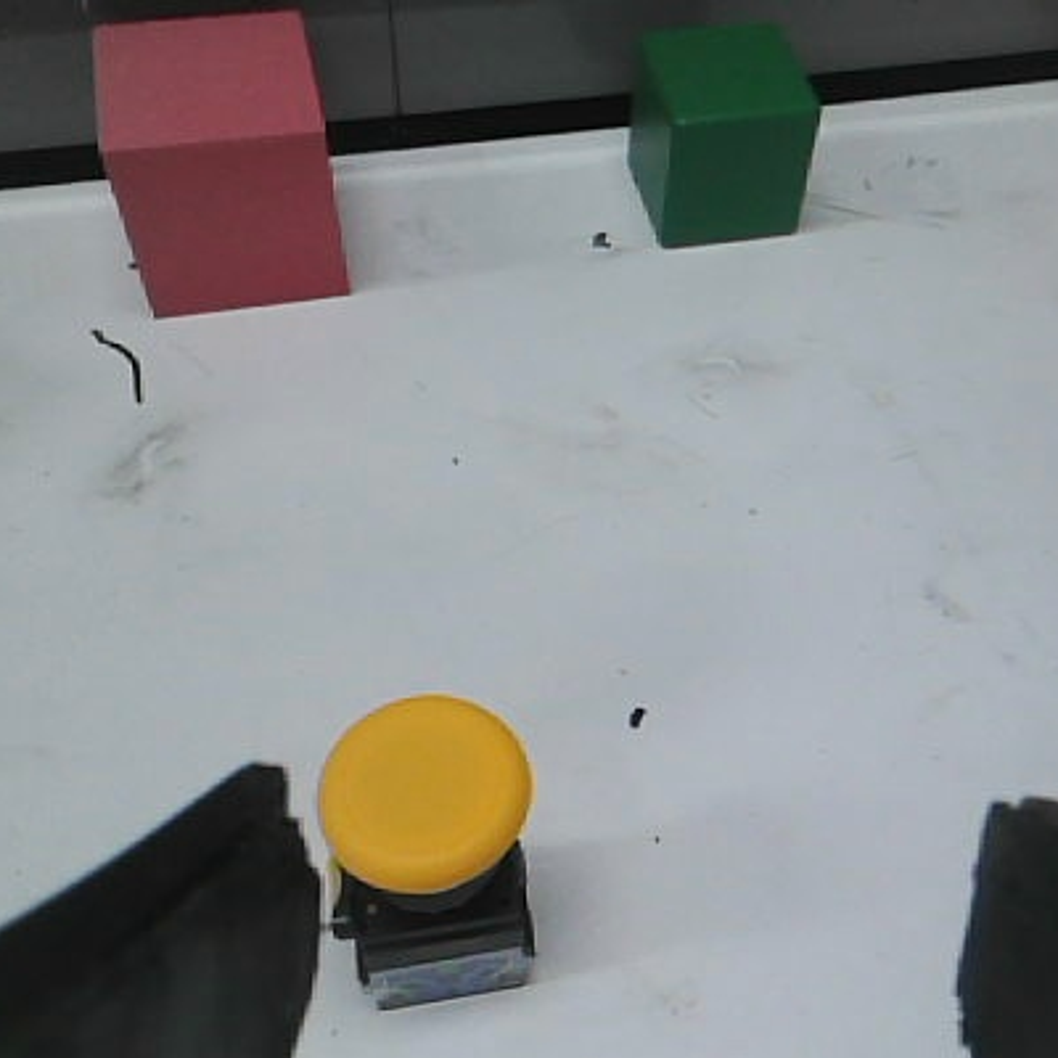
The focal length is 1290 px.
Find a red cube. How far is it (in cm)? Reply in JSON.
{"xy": [215, 146], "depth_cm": 35.5}
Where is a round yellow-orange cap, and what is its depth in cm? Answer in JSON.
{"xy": [427, 792], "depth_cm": 22.6}
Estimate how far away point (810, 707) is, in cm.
33.3
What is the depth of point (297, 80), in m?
0.370
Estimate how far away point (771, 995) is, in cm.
28.7
